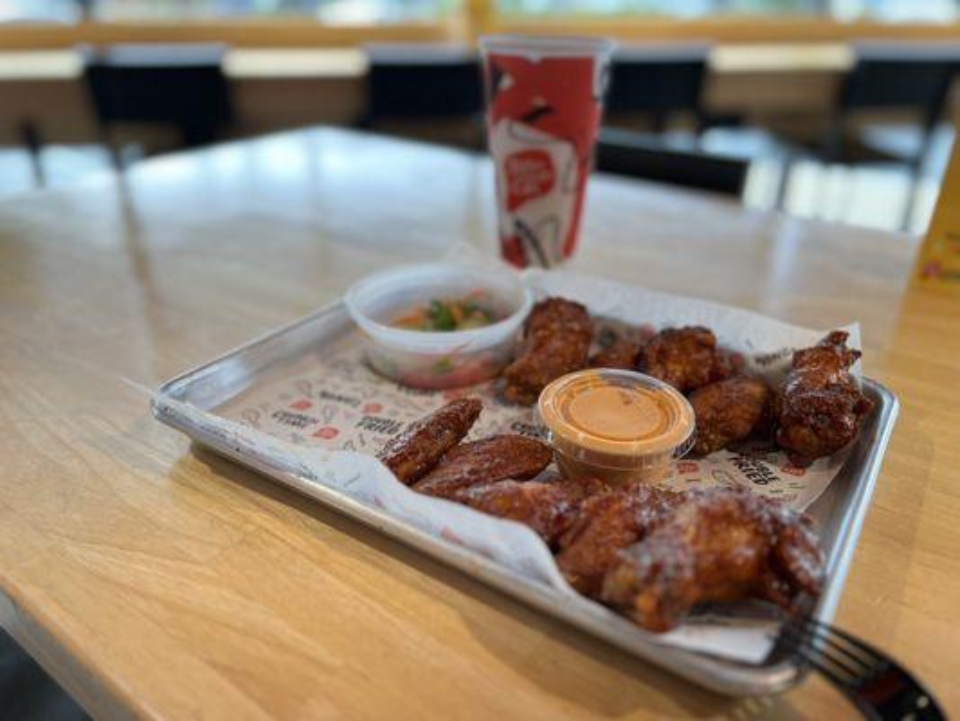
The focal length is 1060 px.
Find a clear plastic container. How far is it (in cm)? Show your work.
Pixel: (438, 345)
Edge pixels: (353, 319), (519, 325)
Span in pixels = √((519 − 353)² + (325 − 319)²) = 166 px
Physical span ≈ 9.7 cm
Depth = focal length × physical span / span in pixels = 1060 × 9.7 / 166 = 61.9 cm
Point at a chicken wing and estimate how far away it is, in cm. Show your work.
Pixel: (715, 557)
Edge pixels: (604, 584), (815, 536)
Span in pixels = √((815 − 604)² + (584 − 536)²) = 216 px
Physical span ≈ 8.8 cm
Depth = focal length × physical span / span in pixels = 1060 × 8.8 / 216 = 43.2 cm
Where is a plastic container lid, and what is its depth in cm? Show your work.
Pixel: (616, 417)
Edge pixels: (539, 408), (694, 428)
Span in pixels = √((694 − 539)² + (428 − 408)²) = 156 px
Physical span ≈ 7.7 cm
Depth = focal length × physical span / span in pixels = 1060 × 7.7 / 156 = 52.3 cm
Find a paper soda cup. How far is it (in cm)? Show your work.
Pixel: (543, 137)
Edge pixels: (535, 264), (546, 36)
Span in pixels = √((546 − 535)² + (264 − 36)²) = 228 px
Physical span ≈ 14.9 cm
Depth = focal length × physical span / span in pixels = 1060 × 14.9 / 228 = 69.3 cm
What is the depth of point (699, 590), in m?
0.43
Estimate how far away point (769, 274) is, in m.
0.79
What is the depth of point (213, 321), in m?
0.70
